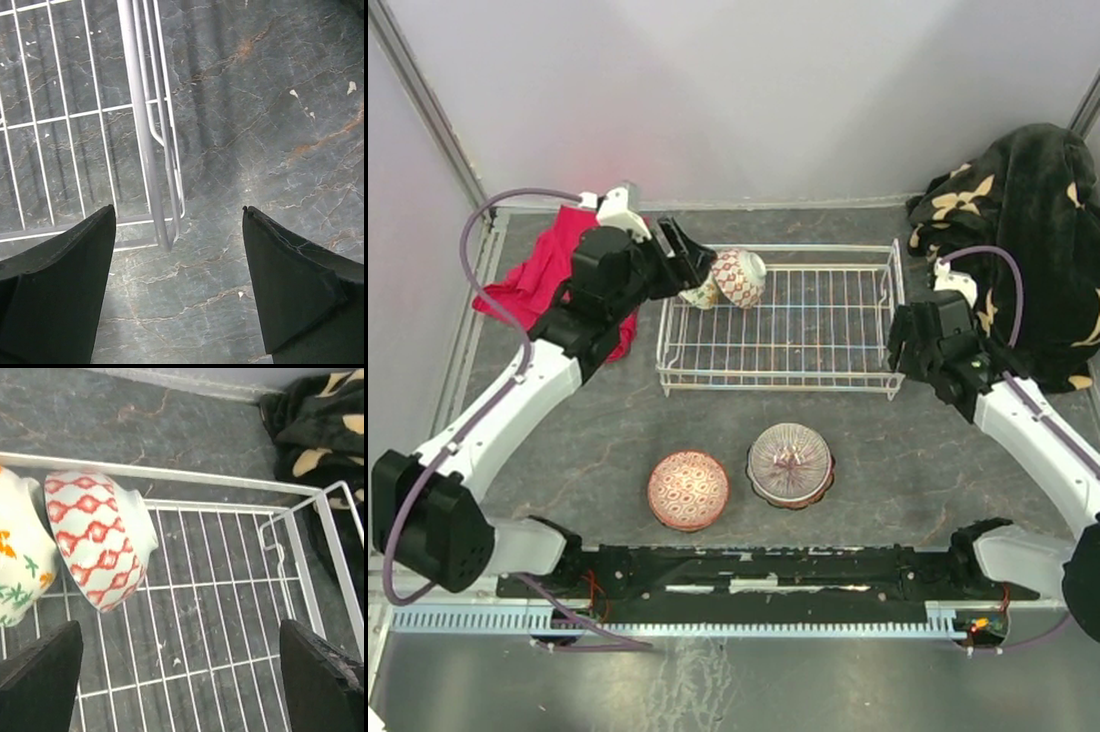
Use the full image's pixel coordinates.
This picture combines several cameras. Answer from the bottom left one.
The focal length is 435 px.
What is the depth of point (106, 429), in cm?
49.3
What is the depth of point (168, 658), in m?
0.44
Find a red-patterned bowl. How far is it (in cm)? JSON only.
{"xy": [101, 539], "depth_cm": 29.5}
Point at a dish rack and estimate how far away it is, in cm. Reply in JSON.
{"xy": [190, 476], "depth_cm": 39.3}
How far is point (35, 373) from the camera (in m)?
0.47
